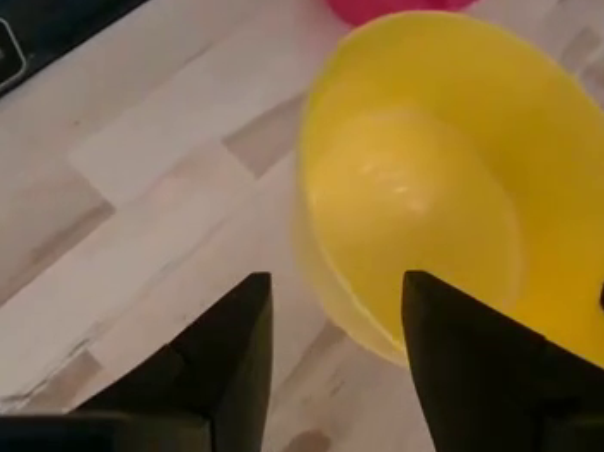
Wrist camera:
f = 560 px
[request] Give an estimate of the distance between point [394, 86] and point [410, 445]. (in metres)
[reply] 0.189 m
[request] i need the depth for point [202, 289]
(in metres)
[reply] 0.293 m
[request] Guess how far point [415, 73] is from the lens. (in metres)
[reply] 0.189 m
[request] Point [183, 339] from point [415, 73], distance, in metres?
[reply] 0.143 m
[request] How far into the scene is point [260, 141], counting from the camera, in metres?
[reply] 0.328 m
